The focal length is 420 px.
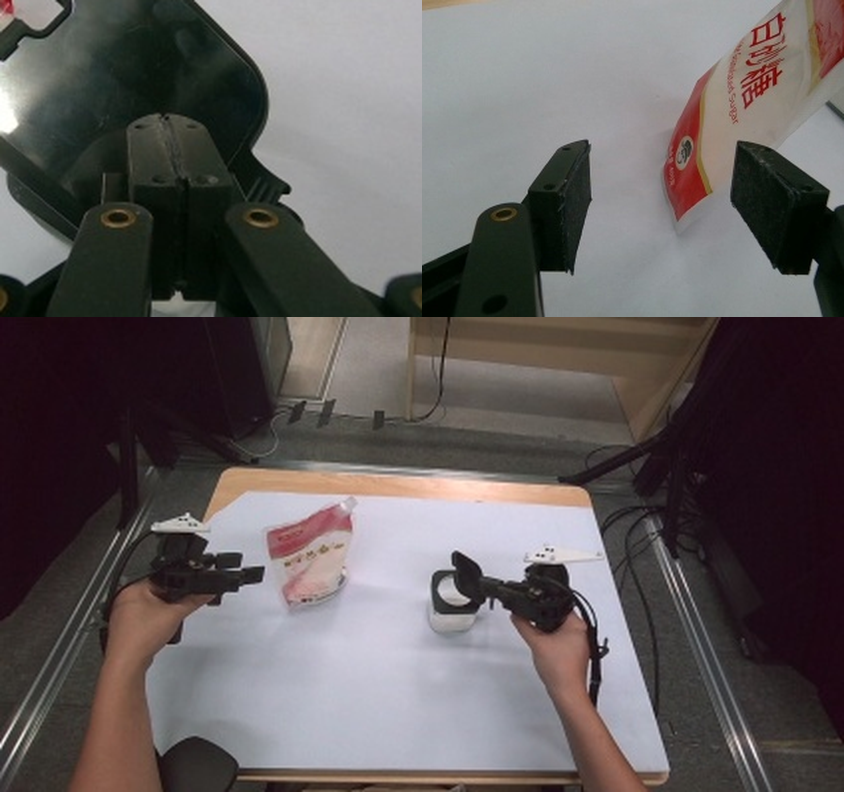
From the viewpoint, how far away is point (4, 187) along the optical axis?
24.0 cm

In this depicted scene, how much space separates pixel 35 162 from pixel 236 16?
0.218 meters

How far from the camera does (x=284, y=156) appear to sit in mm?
233

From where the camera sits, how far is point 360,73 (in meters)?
0.259

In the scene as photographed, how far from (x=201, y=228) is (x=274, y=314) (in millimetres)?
27

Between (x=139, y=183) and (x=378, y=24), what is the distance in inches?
9.57

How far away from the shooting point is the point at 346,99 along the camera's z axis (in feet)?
0.819

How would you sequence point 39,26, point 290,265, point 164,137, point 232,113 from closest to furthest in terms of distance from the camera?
point 290,265, point 164,137, point 232,113, point 39,26

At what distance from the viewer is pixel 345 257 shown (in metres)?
0.203

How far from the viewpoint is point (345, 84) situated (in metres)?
0.255

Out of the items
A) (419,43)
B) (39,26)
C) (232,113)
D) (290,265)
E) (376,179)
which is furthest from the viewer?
(39,26)

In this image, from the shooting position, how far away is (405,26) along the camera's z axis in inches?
10.81

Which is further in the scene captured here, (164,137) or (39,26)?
(39,26)

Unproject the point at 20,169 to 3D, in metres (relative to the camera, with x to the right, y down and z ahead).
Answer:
(-0.054, 0.004, 0.114)

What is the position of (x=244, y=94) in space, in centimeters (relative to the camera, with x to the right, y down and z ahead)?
(1.2, -2.4, 16.1)

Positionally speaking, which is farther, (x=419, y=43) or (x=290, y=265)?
(x=419, y=43)

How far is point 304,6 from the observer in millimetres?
295

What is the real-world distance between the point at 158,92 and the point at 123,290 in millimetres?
96

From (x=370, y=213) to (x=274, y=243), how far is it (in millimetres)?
155

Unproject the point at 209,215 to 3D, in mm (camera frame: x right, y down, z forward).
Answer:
(-1, 11, 84)

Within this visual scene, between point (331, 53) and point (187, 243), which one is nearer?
point (187, 243)

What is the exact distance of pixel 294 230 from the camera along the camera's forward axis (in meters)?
0.075

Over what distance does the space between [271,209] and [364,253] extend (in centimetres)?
13.8
